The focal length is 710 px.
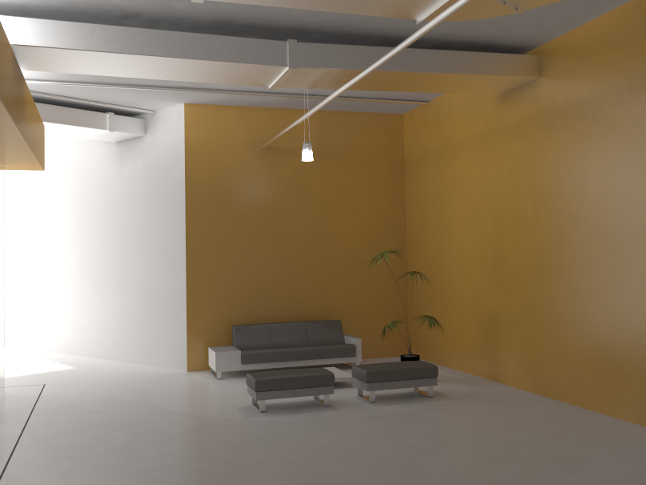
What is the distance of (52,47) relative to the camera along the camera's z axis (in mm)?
7317

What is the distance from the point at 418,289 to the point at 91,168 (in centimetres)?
681

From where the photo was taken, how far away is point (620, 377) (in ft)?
25.3

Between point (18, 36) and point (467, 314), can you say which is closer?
point (18, 36)

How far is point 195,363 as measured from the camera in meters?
12.0

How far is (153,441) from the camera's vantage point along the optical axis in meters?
7.38

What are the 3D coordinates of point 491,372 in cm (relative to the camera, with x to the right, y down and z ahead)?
(245, 189, 1035)

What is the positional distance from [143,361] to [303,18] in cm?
740

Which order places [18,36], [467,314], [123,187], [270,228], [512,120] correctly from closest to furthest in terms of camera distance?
[18,36] → [512,120] → [467,314] → [270,228] → [123,187]

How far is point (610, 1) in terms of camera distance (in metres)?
7.43

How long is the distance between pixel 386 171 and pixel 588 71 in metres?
5.37

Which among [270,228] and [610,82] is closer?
[610,82]

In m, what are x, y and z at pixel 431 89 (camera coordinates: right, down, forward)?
(1.46, -2.05, 9.45)

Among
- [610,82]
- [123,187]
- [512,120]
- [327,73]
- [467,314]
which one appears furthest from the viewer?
[123,187]

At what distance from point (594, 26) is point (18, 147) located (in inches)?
278

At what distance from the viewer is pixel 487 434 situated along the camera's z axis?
724cm

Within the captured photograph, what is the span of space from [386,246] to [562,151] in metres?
4.91

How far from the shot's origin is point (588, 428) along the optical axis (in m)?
7.38

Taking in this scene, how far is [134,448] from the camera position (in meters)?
7.11

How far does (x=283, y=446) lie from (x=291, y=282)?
18.4 feet

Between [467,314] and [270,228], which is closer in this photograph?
[467,314]

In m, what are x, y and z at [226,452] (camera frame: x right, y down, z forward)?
(-0.91, 2.00, 6.86)

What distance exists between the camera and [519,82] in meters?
9.28
